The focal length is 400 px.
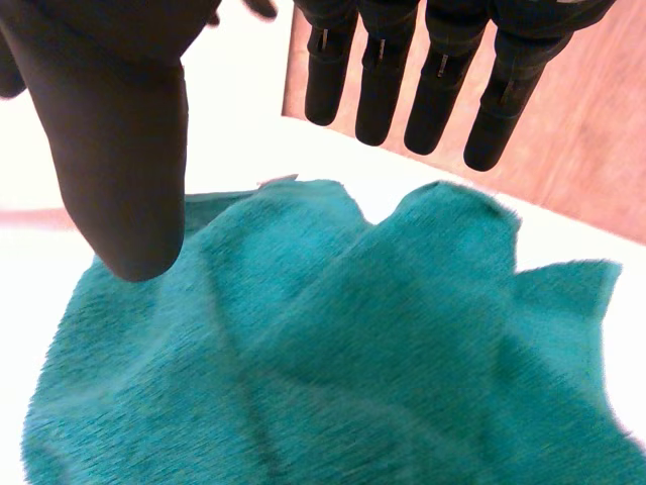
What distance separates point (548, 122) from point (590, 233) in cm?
15.9

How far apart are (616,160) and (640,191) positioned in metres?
0.047

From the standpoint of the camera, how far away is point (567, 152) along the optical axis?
1.736 ft

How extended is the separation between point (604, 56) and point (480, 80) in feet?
0.500

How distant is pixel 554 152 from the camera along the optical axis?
0.540m

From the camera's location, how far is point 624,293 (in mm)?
387

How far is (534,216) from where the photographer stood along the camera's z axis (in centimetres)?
54.6

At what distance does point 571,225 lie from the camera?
525 millimetres

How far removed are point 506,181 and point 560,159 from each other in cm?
7.8

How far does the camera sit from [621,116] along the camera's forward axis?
0.479 meters

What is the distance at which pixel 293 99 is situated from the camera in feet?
2.836

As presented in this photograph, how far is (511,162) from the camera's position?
0.584 meters

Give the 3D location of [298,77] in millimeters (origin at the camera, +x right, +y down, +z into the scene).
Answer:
(-45, -341, 836)

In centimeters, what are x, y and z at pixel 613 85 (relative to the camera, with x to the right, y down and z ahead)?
(35.6, -18.6, 47.7)

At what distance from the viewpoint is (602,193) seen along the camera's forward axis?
51.2cm

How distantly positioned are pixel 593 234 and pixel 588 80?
19.4cm

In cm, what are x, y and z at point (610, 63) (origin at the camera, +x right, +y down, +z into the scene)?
(35.0, -21.2, 47.5)

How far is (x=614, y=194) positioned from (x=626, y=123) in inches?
3.41
